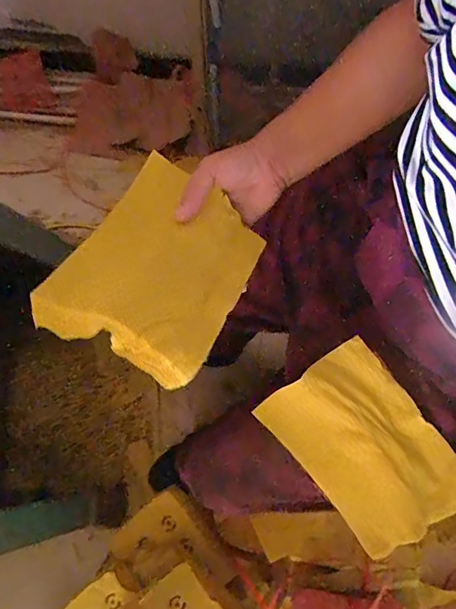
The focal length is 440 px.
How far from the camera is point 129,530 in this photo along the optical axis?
2.698ft

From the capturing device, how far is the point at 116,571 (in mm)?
775

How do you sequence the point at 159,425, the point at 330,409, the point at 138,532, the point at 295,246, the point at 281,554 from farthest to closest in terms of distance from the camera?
1. the point at 159,425
2. the point at 138,532
3. the point at 281,554
4. the point at 295,246
5. the point at 330,409

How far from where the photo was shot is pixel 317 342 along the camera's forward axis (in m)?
0.516

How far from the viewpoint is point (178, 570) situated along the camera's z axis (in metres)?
0.726

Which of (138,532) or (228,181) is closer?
(228,181)

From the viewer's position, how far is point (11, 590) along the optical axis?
101.4cm

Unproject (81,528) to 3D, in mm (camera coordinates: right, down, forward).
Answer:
(-297, 453, 909)

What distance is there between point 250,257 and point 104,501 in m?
0.731

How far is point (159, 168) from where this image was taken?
43.5 centimetres

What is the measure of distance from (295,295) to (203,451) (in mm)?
515

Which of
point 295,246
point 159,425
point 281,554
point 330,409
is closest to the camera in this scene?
point 330,409

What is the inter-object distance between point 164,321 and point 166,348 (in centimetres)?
2.2

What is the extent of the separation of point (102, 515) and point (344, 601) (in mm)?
515

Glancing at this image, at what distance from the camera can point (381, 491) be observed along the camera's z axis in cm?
44.9

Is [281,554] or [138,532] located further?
[138,532]

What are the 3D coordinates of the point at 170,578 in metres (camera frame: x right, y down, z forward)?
(-0.093, 0.439, 0.720)

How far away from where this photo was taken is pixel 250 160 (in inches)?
16.85

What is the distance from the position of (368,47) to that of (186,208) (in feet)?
0.766

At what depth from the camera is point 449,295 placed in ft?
1.081

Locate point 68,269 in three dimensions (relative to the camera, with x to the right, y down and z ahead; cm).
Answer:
(-12.9, -2.9, 36.1)

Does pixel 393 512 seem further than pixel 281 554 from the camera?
No

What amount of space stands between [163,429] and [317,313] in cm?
61.1
